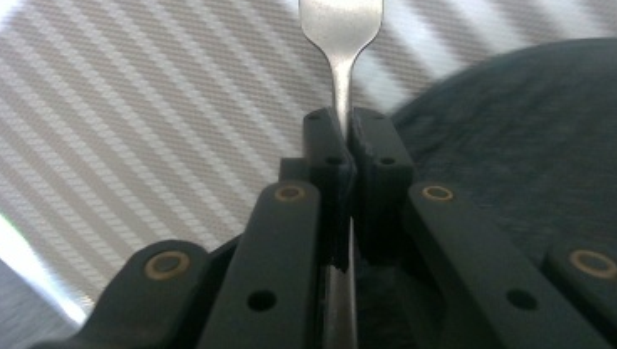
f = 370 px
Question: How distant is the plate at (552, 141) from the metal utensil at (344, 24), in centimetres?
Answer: Somewhere around 8.3 centimetres.

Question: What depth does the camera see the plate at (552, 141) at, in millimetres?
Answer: Its depth is about 124 millimetres.

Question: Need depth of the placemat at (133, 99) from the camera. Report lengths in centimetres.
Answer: It's 15.1 centimetres away.

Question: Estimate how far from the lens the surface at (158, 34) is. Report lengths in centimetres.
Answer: 14.7 centimetres, roughly.

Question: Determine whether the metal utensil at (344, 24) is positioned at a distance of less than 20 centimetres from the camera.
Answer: Yep

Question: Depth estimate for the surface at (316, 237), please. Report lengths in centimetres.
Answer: Roughly 6.8 centimetres from the viewpoint.

